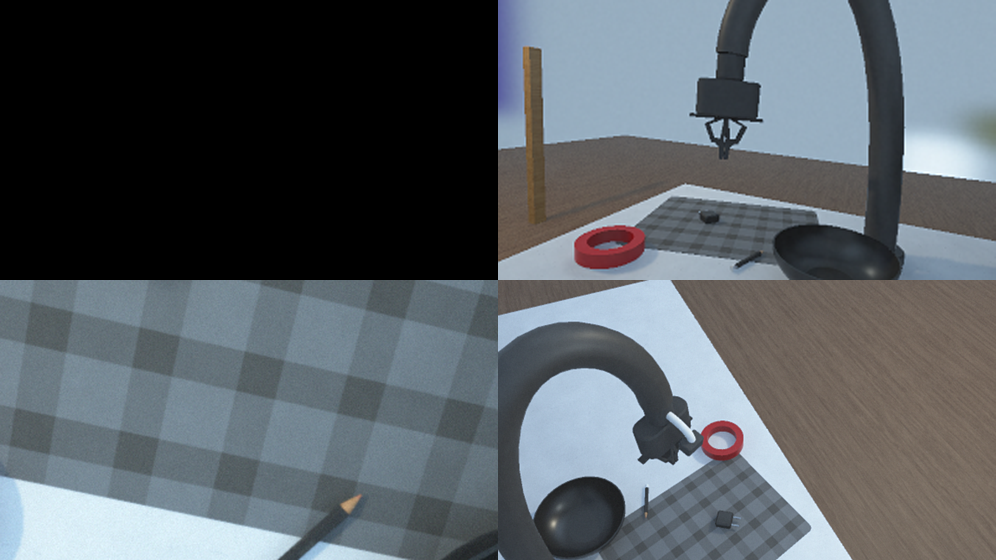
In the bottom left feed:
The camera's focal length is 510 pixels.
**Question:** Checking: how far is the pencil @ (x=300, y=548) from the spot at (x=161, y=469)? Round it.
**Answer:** 0.09 meters

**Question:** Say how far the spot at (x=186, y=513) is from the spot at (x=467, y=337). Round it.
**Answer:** 0.18 meters

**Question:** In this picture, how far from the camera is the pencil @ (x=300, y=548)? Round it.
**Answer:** 0.29 meters

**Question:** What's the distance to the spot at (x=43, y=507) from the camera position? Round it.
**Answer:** 0.29 meters

